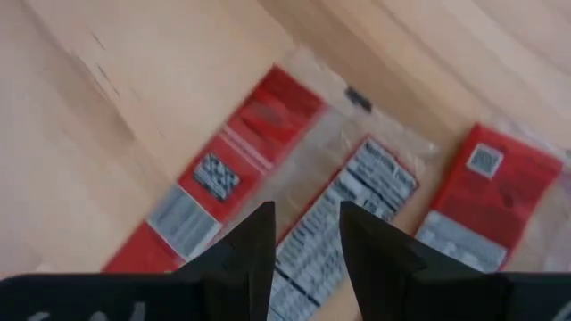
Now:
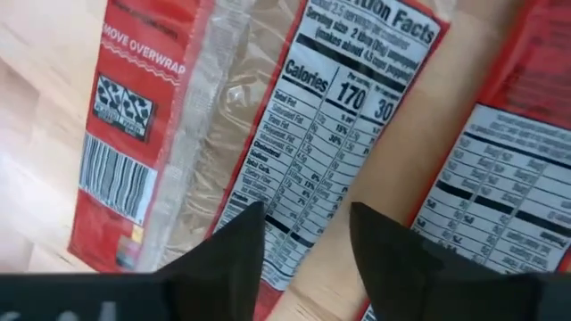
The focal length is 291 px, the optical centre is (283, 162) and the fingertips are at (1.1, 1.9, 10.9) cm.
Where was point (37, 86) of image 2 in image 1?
[137, 135]
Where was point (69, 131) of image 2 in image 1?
[145, 173]
